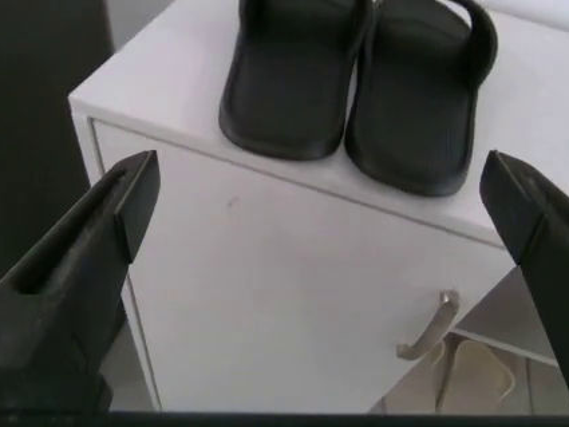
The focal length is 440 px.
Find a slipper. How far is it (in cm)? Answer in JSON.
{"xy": [305, 0], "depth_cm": 35.0}
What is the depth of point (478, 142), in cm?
34.1
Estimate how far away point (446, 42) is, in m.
0.344
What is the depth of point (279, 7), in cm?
35.0
